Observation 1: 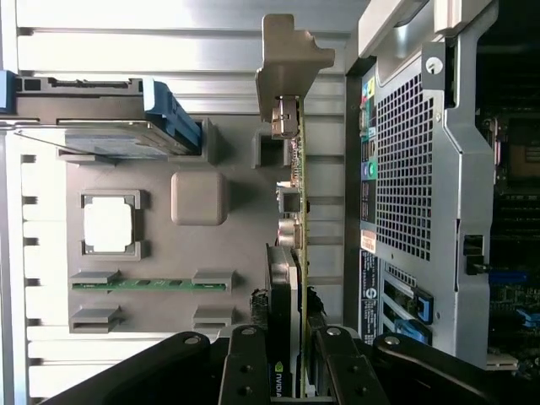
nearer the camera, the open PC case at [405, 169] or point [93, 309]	open PC case at [405, 169]
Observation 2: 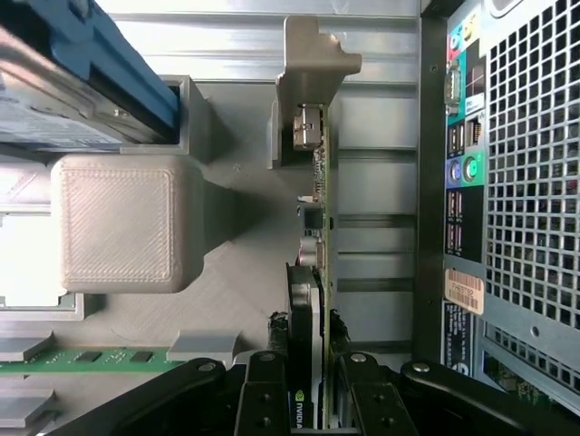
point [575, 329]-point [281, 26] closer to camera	point [575, 329]
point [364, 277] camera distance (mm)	221
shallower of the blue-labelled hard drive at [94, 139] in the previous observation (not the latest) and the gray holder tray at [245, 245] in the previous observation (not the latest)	blue-labelled hard drive
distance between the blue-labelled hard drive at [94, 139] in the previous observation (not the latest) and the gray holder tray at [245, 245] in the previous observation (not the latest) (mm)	164
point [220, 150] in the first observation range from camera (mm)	318
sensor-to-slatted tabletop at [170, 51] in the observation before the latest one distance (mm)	318
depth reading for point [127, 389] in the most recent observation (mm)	213
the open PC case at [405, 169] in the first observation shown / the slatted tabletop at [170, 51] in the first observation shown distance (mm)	244
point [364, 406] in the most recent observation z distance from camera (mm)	79
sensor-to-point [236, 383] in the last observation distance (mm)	99
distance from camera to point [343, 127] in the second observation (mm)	218
